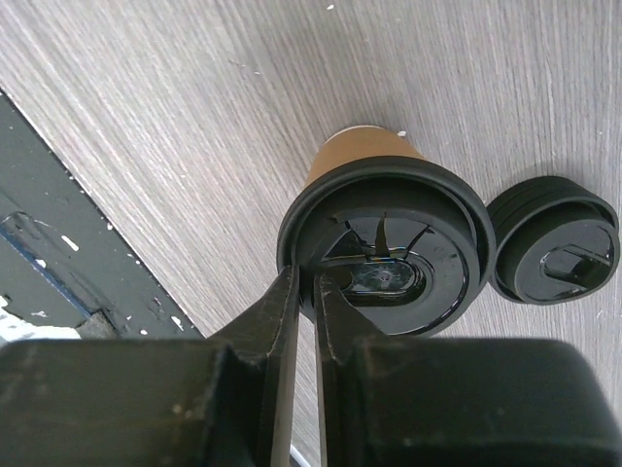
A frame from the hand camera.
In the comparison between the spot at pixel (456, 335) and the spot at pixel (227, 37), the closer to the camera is the spot at pixel (227, 37).
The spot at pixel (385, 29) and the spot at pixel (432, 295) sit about 14 cm from each other.
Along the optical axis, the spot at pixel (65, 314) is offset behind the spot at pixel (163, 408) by 24 cm.
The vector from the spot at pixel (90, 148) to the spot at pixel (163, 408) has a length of 23 cm.
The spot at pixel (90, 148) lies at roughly 22 cm from the camera.
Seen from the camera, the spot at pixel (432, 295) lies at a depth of 15 cm.
